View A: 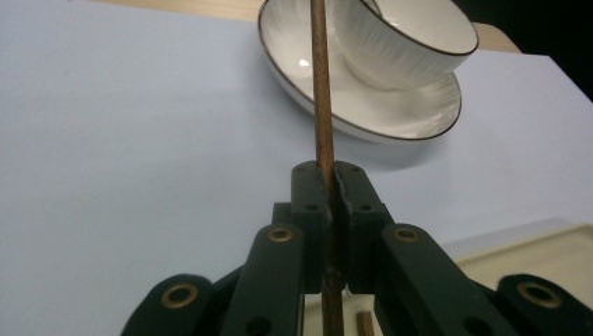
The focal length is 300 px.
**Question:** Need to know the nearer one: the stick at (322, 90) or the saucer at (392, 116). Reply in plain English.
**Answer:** Measured from the camera, the closer of the stick at (322, 90) and the saucer at (392, 116) is the stick.

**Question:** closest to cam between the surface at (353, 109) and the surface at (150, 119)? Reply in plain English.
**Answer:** Out of the surface at (353, 109) and the surface at (150, 119), closest to the camera is the surface at (150, 119).

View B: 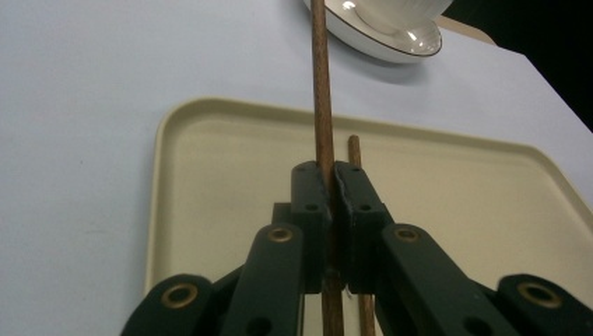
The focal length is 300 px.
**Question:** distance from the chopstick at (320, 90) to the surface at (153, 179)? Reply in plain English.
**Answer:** Measured in 3D, the distance from the chopstick at (320, 90) to the surface at (153, 179) is 87 mm.

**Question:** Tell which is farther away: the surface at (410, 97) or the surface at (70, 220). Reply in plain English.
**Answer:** Of the surface at (410, 97) and the surface at (70, 220), the one with the larger depth is the surface at (410, 97).

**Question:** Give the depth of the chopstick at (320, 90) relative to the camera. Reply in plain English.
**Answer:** The distance between the camera and the chopstick at (320, 90) comes out to 118 mm.

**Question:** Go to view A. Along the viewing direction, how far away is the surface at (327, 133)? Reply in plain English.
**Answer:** Measured from the camera, the surface at (327, 133) is 117 mm away.

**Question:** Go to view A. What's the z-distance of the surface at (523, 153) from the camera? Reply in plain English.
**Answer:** The depth at the surface at (523, 153) is 299 mm.

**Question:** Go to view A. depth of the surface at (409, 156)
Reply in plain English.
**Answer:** The depth at the surface at (409, 156) is 244 mm.

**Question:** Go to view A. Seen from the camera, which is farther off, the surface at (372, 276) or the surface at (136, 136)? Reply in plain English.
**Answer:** Of the surface at (372, 276) and the surface at (136, 136), the more distant from the viewpoint is the surface at (136, 136).

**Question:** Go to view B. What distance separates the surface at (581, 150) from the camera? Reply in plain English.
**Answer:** The z-distance from the camera to the surface at (581, 150) is 398 mm.

